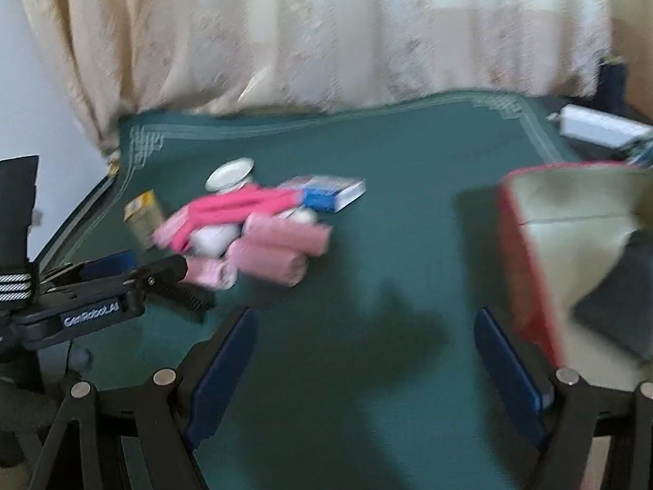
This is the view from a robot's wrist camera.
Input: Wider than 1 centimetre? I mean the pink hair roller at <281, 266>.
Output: Yes.
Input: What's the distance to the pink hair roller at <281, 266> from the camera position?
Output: 250 millimetres.
